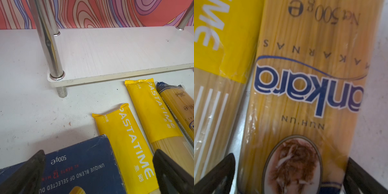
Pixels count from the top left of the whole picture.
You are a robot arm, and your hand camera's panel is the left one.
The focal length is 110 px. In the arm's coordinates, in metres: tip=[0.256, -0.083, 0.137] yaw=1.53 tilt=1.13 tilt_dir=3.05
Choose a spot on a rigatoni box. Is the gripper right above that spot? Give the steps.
Rigatoni box: pixel (82, 161)
Where the gripper would land: (93, 166)
Gap right in the picture ≈ -0.014 m
Gap up in the picture ≈ 0.004 m
Picture right, in the arm's axes = (cos(yaw), sin(yaw)) = (cos(1.53), sin(1.53)) = (0.041, 0.999)
Picture up, in the arm's axes = (-sin(yaw), cos(yaw)) = (-0.999, 0.041)
Move = gap right * picture right + gap up * picture up = -0.014 * (0.041, 0.999) + 0.004 * (-0.999, 0.041) = (-0.005, -0.014) m
New position = tip + move = (0.256, -0.083) + (-0.005, -0.014) = (0.251, -0.097) m
Distance to move = sqrt((-0.005)^2 + (-0.014)^2) = 0.015 m
Lined up (within 0.02 m)? 0.015 < 0.02, so yes
